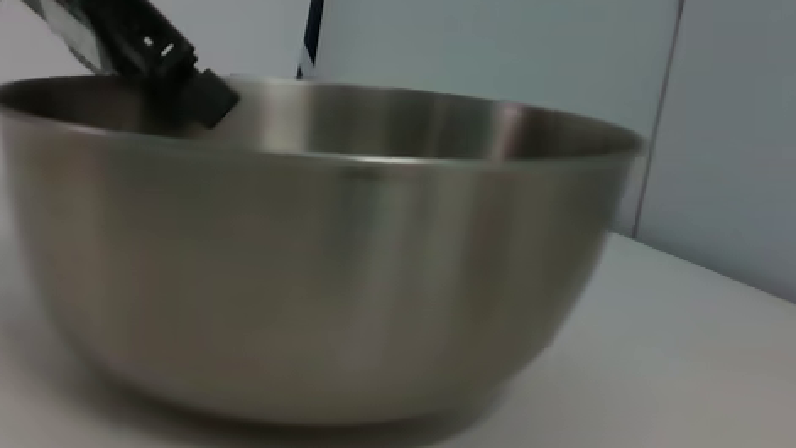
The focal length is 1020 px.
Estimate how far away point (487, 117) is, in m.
0.462
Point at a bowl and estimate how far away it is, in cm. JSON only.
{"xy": [311, 273], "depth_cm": 27.7}
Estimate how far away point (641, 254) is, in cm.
65.7
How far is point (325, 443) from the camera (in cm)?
31.9
